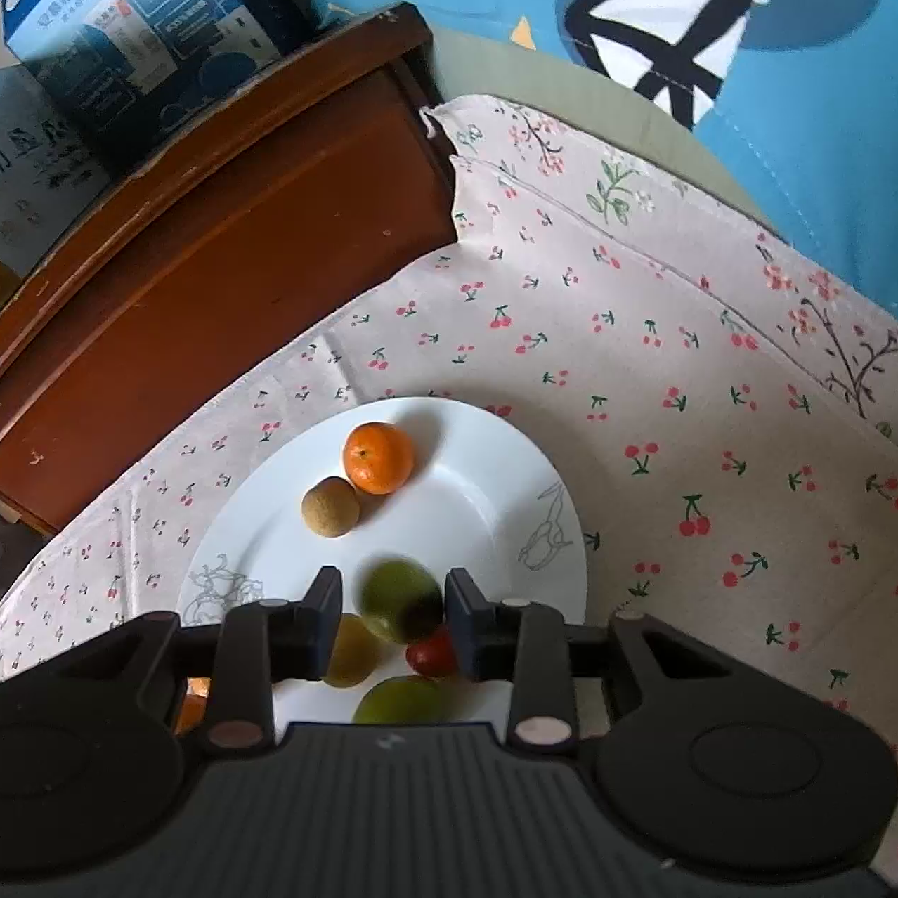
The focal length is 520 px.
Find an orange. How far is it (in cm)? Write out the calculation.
Position in the image: (378, 455)
Edge pixels: (342, 458), (414, 458)
Apparent size = 414 - 342 = 72 px
Physical size ≈ 3.2 cm
Depth = focal length · physical size / apparent size = 520 · 3.2 / 72 = 23.1 cm
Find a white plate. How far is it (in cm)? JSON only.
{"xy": [483, 503], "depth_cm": 21.6}
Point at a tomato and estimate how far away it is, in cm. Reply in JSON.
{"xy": [432, 658], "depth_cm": 17.2}
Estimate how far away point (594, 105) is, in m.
0.15
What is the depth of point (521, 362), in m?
0.26
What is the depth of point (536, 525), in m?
0.19
